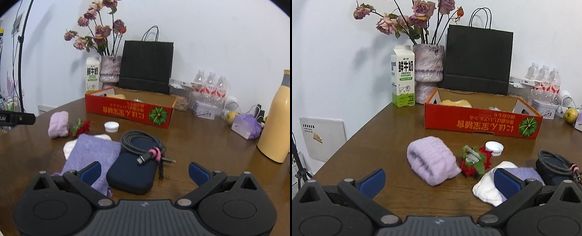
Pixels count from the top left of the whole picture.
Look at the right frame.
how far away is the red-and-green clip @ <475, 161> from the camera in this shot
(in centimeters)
Estimated at 27.2 centimeters.
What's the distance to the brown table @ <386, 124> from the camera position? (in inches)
About 18.9 inches.
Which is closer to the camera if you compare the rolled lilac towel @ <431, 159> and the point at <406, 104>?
The rolled lilac towel @ <431, 159>.
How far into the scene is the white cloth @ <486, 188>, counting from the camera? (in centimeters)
23.4 centimeters, roughly.
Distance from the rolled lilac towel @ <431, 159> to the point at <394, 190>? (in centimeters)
~7.7 centimeters
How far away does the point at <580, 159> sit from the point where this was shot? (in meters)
0.326 meters.
